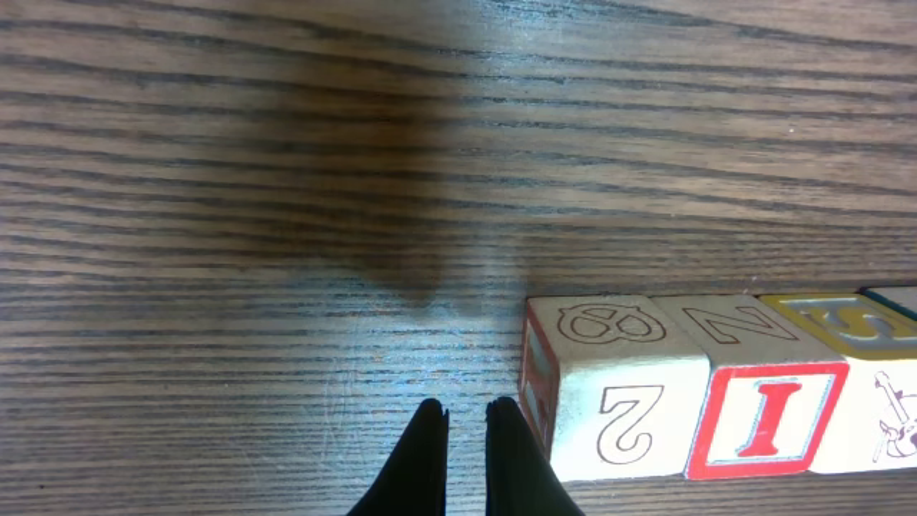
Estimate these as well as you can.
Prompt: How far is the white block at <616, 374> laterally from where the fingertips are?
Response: 1.2 in right

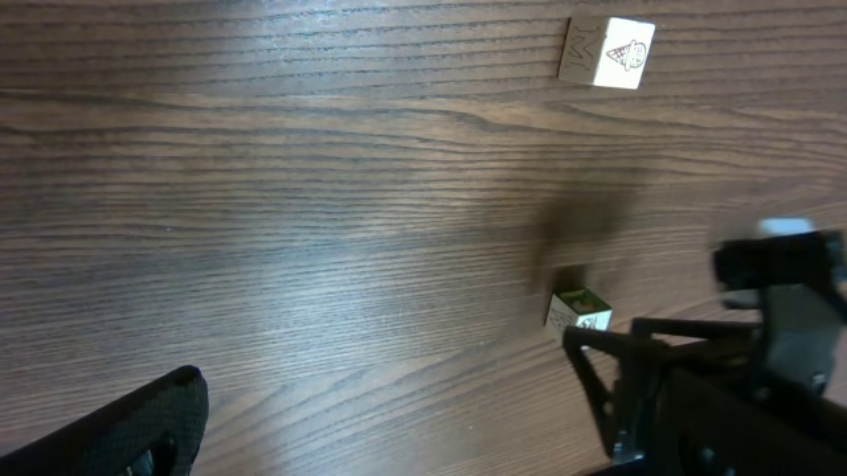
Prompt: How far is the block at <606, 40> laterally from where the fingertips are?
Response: 3.4 in right

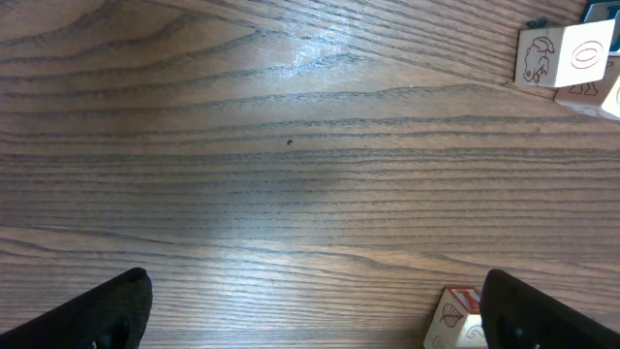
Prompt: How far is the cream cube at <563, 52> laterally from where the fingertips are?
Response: 5.1 in right

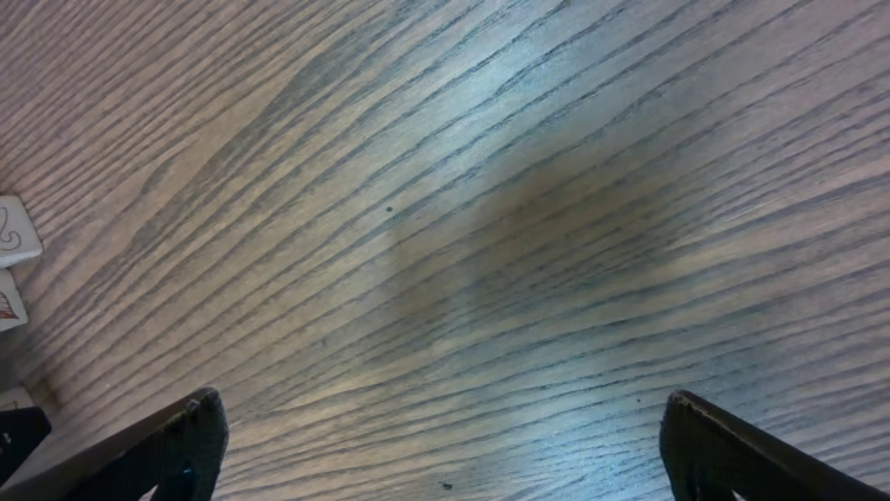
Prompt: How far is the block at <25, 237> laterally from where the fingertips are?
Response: 7.8 in left

